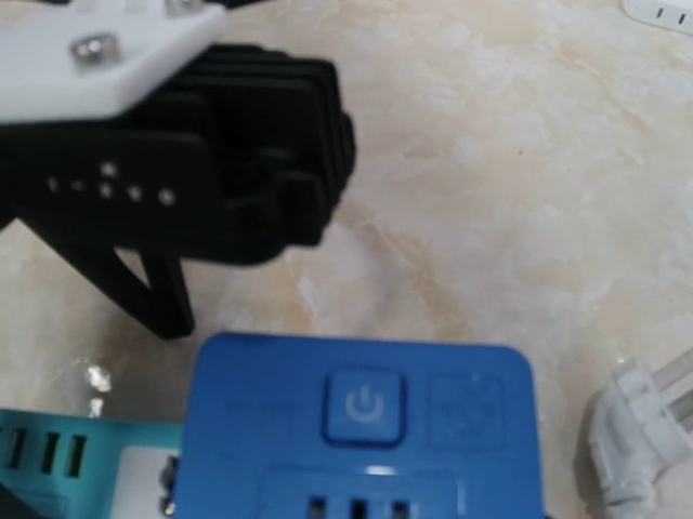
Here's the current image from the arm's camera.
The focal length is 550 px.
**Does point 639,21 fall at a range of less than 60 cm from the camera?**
Yes.

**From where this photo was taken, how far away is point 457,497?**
About 8.1 cm.

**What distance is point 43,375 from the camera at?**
About 19.4 cm.

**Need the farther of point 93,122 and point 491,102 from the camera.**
Point 491,102.

